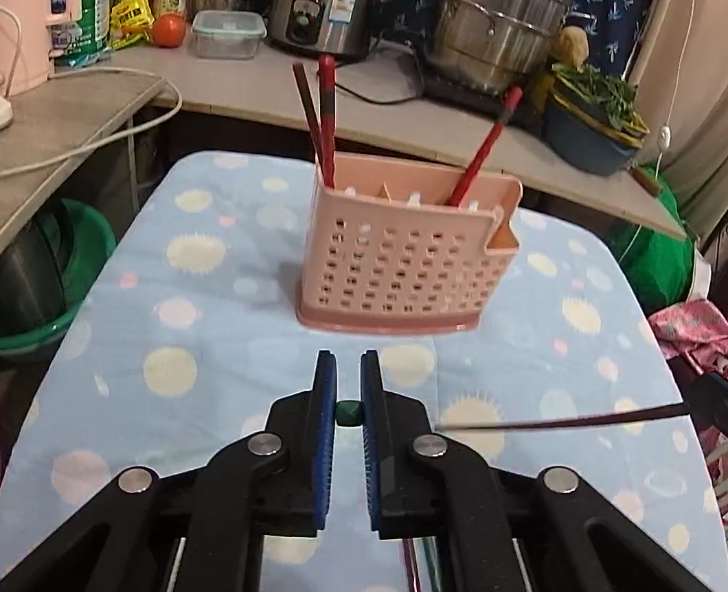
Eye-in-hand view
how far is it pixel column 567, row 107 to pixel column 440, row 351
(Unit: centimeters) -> About 60.6cm.
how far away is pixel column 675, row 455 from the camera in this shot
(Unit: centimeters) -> Its depth is about 35.8cm.
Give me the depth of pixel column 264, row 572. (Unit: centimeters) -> Pixel column 264, row 572 sits about 23.4cm away.
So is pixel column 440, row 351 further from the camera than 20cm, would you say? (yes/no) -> yes
